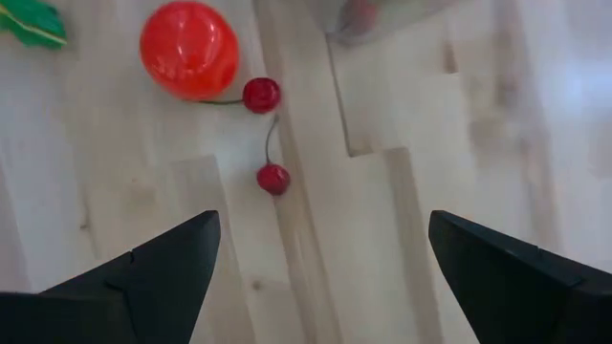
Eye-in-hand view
- pixel (171, 19)/pixel (82, 230) farther from lens: pixel (82, 230)
- pixel (96, 124) depth (from camera) (millimeters): 200
- pixel (492, 57) observed depth (millimeters): 218
- pixel (355, 311) depth (from camera) (millimeters): 218
- pixel (269, 293) depth (millimeters): 213
- 3D dist pixel (82, 230) to pixel (171, 19) (millimeters): 146
